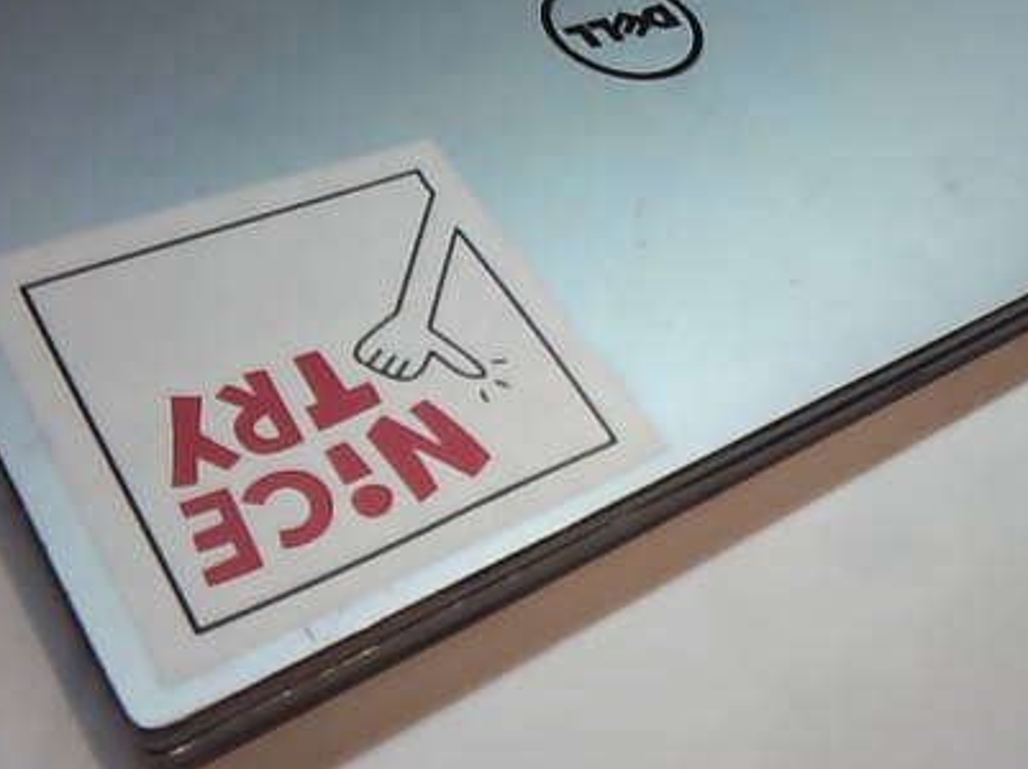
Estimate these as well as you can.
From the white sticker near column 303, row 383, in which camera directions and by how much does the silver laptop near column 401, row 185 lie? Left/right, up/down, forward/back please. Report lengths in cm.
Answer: Right 0.9 centimeters, then up 4.1 centimeters, then forward 3.4 centimeters
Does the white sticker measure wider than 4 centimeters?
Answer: Yes
